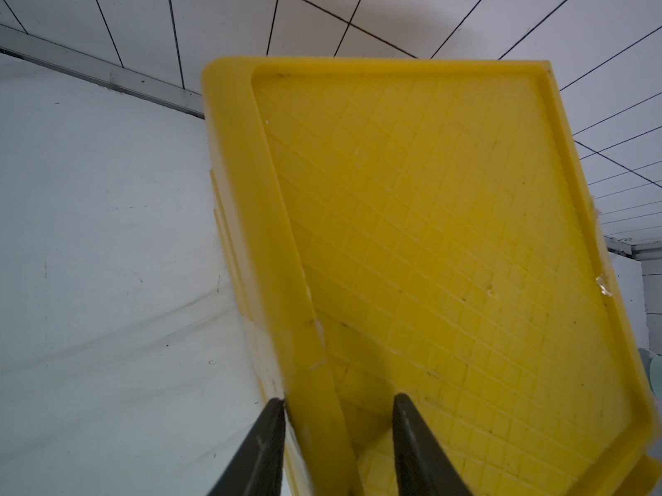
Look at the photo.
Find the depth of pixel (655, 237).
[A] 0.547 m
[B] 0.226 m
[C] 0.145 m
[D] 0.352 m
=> A
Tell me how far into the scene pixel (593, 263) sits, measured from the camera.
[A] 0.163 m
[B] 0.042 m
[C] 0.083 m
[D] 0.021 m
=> A
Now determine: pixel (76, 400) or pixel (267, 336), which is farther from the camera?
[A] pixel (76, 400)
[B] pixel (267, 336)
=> A
